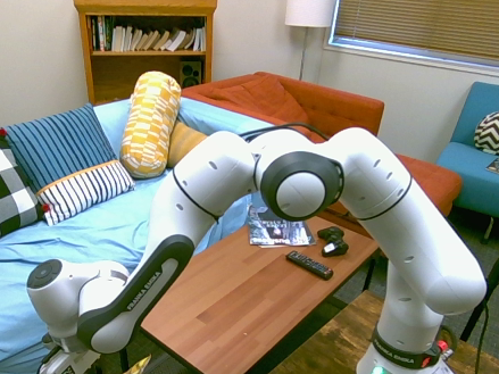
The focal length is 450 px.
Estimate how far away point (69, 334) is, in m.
0.83
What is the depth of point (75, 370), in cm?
89.6
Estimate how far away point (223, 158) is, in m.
0.69
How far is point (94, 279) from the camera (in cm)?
80.3
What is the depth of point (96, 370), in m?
0.96
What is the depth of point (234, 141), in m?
0.69
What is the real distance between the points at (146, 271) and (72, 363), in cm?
30.6
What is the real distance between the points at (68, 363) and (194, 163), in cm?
46.5
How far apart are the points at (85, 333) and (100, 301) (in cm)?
5.7
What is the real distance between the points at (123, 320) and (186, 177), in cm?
25.1
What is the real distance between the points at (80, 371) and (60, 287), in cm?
22.5
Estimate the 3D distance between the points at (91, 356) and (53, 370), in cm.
9.2
